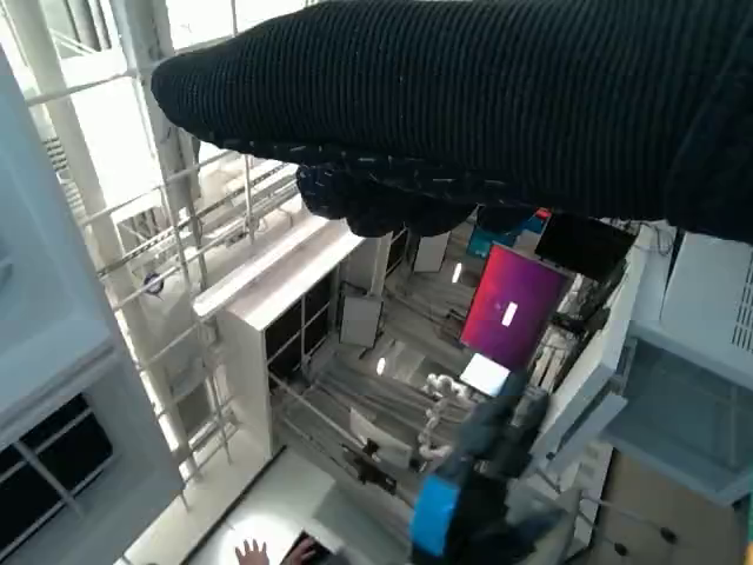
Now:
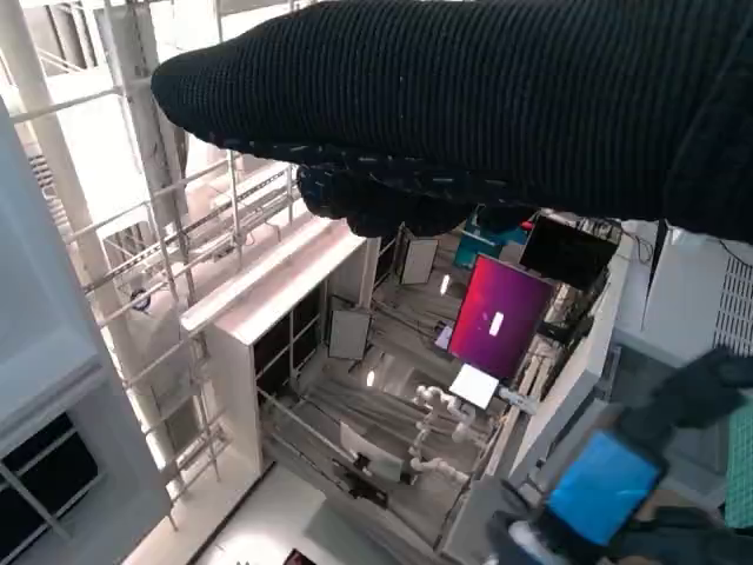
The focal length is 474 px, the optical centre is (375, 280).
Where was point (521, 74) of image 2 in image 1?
on the gripper
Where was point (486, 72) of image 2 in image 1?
on the gripper
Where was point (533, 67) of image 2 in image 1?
on the gripper
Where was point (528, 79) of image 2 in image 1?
on the gripper
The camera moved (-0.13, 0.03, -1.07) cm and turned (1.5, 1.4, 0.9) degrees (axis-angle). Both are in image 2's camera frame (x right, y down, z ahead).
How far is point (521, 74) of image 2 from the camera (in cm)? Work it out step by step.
Match in image 1: it moves with the camera, so can't triangulate
Depth by eye ~ 6.8 cm
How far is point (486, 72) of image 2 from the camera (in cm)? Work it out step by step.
Match in image 1: it moves with the camera, so can't triangulate
Depth by eye ~ 6.9 cm
